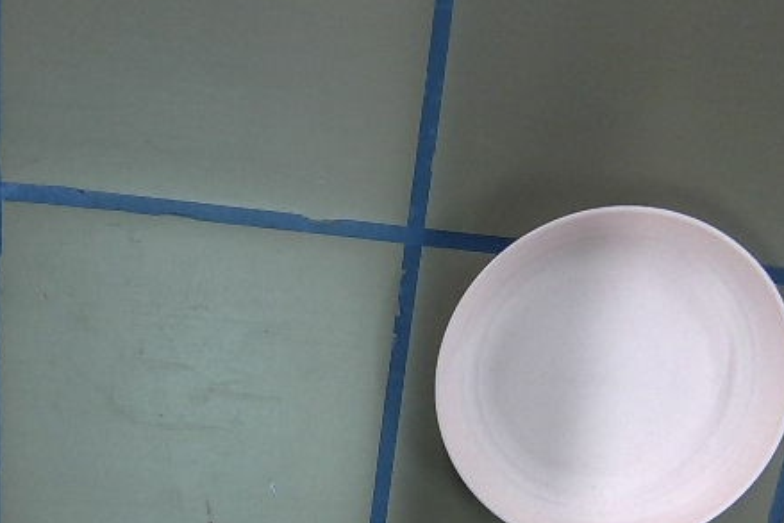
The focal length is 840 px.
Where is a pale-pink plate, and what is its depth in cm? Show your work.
Pixel: (617, 372)
Opposite edges: (487, 507), (745, 249)
Apparent size = √((745 - 487)² + (507 - 249)²) = 365 px
True size ≈ 19.7 cm
Depth = focal length · true size / apparent size = 840 · 19.7 / 365 = 45.3 cm
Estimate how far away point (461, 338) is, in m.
0.46
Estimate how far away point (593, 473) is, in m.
0.50
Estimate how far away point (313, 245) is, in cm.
47.1
